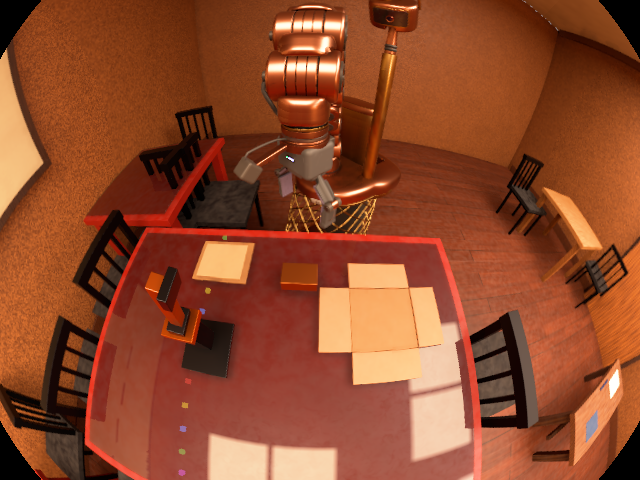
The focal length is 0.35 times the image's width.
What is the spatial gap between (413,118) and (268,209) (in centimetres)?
260.5

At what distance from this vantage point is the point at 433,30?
170.3cm

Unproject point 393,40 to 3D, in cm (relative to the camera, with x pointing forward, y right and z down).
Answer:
(46.9, 23.1, -62.7)

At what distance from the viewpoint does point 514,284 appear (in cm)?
156.4

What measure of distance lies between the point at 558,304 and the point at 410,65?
3.536 metres

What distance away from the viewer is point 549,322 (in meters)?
1.263

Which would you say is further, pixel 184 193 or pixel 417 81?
pixel 417 81

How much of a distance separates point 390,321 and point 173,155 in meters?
1.335

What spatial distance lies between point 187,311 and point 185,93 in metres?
2.939

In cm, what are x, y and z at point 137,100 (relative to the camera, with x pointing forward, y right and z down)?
(128.5, -172.6, -131.9)

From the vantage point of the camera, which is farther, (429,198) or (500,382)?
(429,198)

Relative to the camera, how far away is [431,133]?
2987 millimetres

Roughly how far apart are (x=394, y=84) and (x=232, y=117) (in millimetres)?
2443

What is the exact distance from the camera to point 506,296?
4.880 ft

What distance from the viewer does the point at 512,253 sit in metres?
1.810

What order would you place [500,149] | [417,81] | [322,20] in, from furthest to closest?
[500,149] → [417,81] → [322,20]

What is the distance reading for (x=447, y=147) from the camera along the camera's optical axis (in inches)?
123.74

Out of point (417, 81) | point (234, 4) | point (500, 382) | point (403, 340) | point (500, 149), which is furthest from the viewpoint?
point (500, 149)

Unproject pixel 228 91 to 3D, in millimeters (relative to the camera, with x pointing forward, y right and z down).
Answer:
(2529, -1331, -2161)

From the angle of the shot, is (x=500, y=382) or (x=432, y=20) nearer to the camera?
(x=500, y=382)

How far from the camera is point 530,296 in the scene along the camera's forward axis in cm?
146.9

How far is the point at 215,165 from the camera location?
1.577 m

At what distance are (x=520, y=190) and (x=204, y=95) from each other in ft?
14.602
